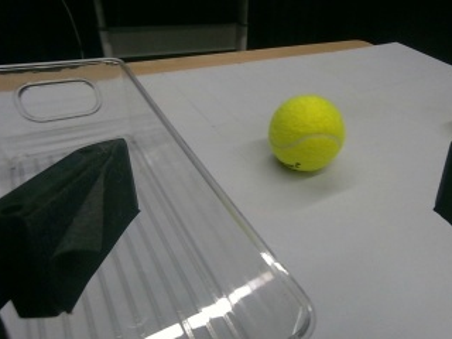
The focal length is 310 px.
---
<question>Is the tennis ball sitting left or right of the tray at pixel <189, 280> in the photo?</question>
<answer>right</answer>
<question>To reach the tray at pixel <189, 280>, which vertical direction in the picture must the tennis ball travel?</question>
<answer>down</answer>
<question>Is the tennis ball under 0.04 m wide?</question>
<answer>no</answer>
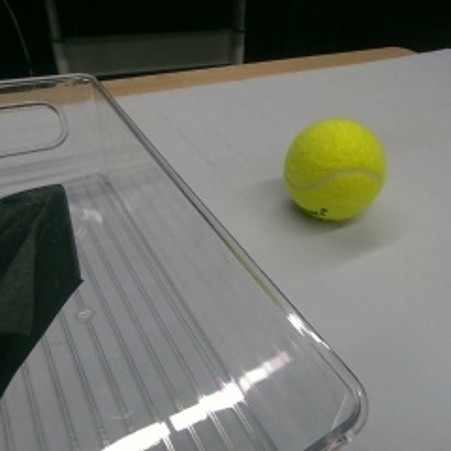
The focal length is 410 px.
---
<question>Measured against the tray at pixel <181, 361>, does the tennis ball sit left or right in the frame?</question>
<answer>right</answer>
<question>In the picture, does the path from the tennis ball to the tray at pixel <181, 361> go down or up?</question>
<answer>down</answer>
